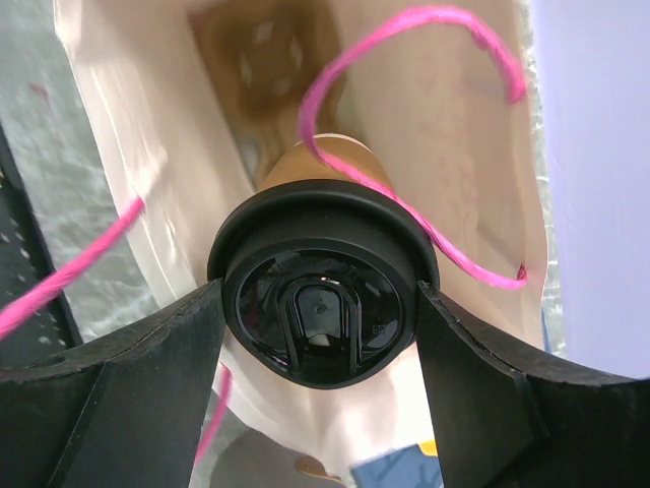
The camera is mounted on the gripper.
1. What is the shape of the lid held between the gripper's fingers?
The lid is round.
2. how far is the takeout coffee at column 323, row 266 from the spot at pixel column 253, row 230 in real life
1 in
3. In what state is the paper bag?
Open at the top
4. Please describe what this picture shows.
A gripper with two dark fingers holds a cup with a black lid over an open paper bag with pink rope handles, which stands on a grey surface.
5. Please give distance of the spot at pixel column 598, row 308 from the spot at pixel column 45, row 22.
33 in
6. what depth is the takeout coffee at column 323, row 266 at
5 in
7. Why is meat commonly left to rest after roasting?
Resting allows the meat to retain more of its juices when it is carved.
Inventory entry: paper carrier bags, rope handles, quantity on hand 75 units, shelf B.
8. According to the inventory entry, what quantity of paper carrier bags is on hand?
The quantity on hand is 75 units.
